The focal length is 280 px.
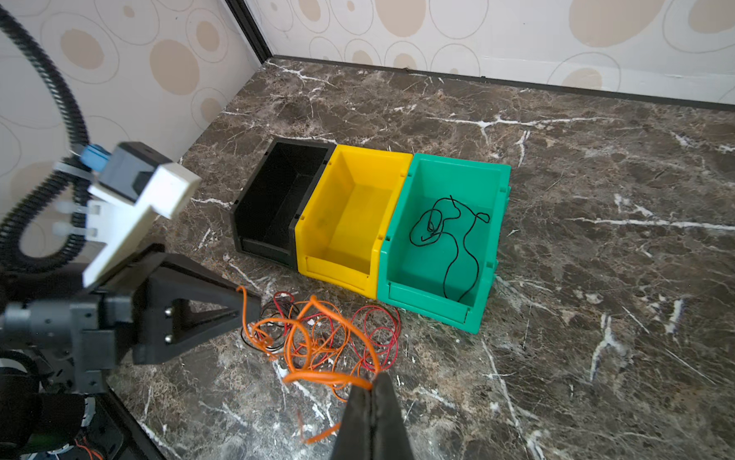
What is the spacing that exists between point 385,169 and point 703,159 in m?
0.409

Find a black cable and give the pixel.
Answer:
(454, 244)

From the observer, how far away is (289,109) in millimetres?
628

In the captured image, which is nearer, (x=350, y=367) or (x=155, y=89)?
(x=350, y=367)

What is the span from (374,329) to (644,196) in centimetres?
37.9

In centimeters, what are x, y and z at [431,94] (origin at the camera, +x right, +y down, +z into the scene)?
(12.4, -24.3, 53.4)

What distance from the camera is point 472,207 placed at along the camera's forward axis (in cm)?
39.4

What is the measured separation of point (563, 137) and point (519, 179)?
0.315 feet

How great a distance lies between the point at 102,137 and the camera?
57.9 cm

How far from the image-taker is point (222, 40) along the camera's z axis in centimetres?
71.8

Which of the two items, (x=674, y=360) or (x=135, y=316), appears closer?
(x=135, y=316)

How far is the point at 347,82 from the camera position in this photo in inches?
24.47

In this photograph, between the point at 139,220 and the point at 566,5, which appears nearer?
the point at 139,220

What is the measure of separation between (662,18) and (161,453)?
849 millimetres

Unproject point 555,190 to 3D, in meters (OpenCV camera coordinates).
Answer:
(0.261, -0.052, 0.383)

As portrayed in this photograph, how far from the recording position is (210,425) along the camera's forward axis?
36.1 cm

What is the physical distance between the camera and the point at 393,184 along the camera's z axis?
434 mm

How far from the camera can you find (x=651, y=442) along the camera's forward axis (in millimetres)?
251
